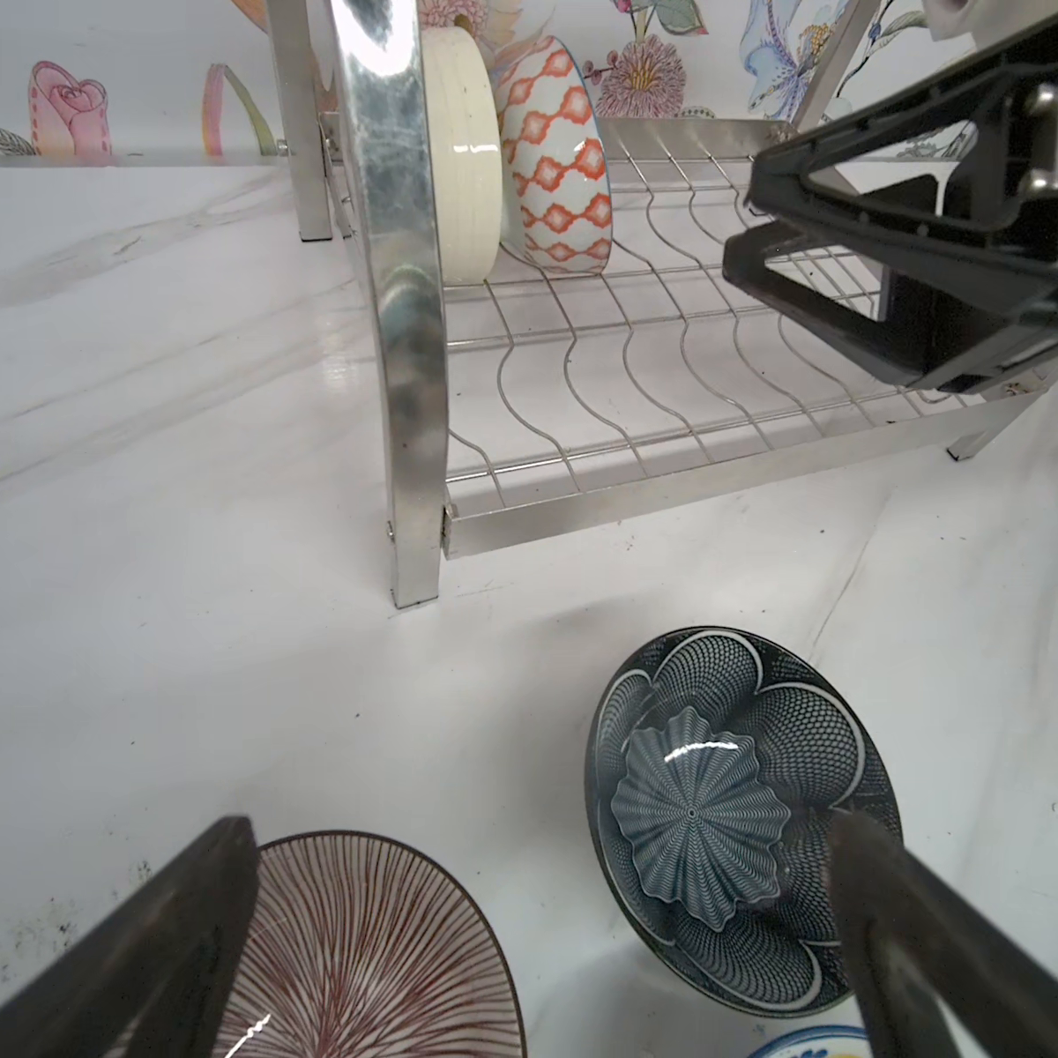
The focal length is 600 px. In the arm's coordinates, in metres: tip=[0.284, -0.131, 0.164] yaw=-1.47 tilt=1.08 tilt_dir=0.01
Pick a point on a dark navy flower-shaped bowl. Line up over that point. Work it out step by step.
Dark navy flower-shaped bowl: pixel (732, 751)
Going straight down, the gripper lands at: (483, 902)
Gap right in the picture ≈ 0.108 m
Gap up in the picture ≈ 0.054 m
Picture right, in the arm's axes = (cos(yaw), sin(yaw)) = (cos(-1.47), sin(-1.47)) = (0.101, -0.995)
Picture up, in the arm's axes = (-sin(yaw), cos(yaw)) = (0.995, 0.101)
Move = gap right * picture right + gap up * picture up = 0.108 * (0.101, -0.995) + 0.054 * (0.995, 0.101) = (0.065, -0.102) m
Goal = tip + move = (0.284, -0.131) + (0.065, -0.102) = (0.349, -0.233) m
Length of the move = sqrt(0.065^2 + (-0.102)^2) = 0.121 m
Already lined up (within 0.02 m)? 0.121 >= 0.02, so no
